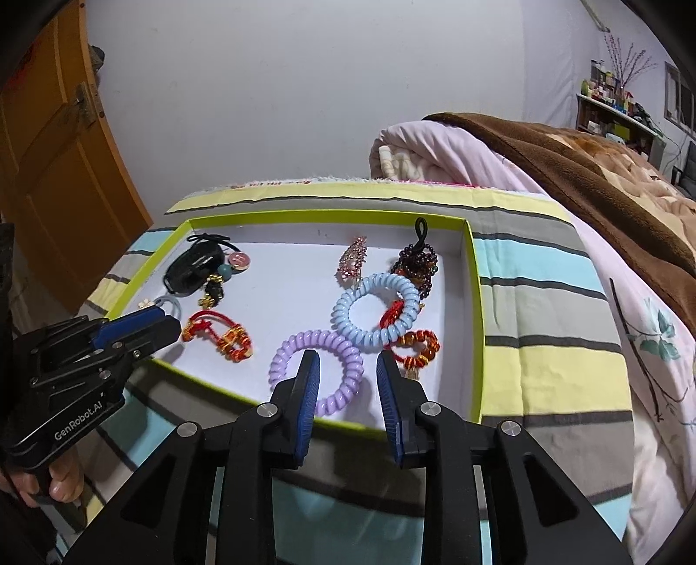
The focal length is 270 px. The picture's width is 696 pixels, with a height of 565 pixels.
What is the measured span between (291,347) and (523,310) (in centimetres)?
15.5

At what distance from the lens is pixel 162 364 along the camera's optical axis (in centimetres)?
12.9

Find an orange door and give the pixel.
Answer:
[47,152]

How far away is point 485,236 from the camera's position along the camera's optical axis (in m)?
0.206

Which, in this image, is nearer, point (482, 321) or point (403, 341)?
point (482, 321)

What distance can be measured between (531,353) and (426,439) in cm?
10.8

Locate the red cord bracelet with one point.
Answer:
[217, 331]

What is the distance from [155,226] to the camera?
340 mm

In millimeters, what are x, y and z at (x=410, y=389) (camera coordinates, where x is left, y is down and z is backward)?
(-23, 35, -90)

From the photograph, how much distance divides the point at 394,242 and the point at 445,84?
1.282 m

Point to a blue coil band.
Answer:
(376,311)

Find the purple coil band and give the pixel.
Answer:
[352, 368]

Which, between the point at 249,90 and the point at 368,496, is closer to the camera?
the point at 368,496

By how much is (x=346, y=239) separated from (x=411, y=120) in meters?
1.181

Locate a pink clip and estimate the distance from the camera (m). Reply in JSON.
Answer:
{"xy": [353, 258], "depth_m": 0.198}

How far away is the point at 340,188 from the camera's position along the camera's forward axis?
0.294m

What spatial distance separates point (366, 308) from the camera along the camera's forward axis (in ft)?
0.574

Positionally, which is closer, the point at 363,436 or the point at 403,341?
the point at 363,436

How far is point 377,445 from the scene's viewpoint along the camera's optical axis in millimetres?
117

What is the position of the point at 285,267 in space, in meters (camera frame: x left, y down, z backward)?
(0.050, -0.020, -0.215)

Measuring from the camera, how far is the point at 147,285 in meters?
0.208

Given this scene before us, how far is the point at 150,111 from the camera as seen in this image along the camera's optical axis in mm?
715

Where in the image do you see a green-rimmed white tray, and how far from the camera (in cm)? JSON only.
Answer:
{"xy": [476, 304], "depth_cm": 13.3}
